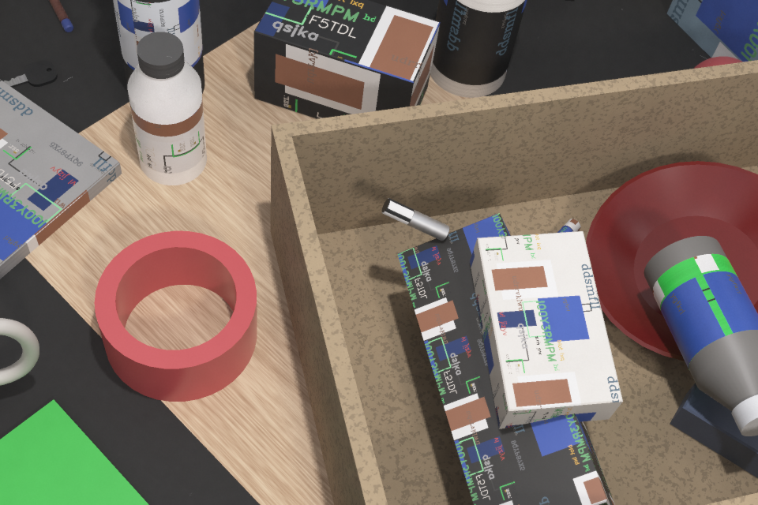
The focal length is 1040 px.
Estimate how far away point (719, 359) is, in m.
0.627
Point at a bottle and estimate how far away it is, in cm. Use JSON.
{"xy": [167, 111], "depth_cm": 70.0}
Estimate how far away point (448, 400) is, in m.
0.616
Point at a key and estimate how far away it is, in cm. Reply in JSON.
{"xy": [35, 75], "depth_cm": 81.0}
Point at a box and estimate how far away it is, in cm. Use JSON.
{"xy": [543, 329], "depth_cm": 59.6}
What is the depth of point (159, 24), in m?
0.726
